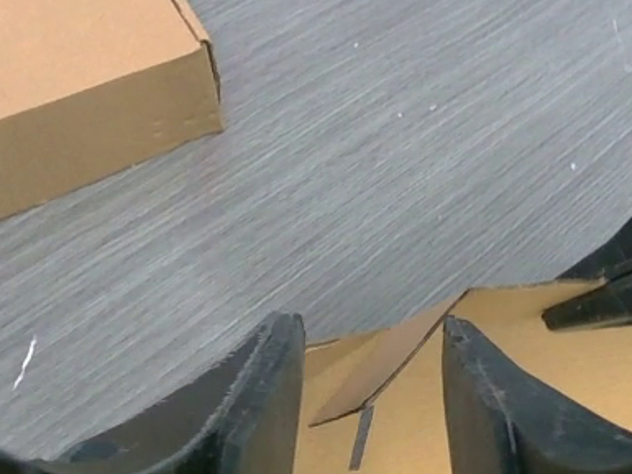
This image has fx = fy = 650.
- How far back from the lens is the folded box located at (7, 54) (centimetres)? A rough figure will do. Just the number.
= 31
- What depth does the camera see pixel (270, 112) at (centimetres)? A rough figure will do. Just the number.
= 38
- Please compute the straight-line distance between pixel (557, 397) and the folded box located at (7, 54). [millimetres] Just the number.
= 296
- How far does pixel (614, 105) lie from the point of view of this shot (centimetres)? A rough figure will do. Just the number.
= 39
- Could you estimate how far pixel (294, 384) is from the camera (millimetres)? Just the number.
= 134
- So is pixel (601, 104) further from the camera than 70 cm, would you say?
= No
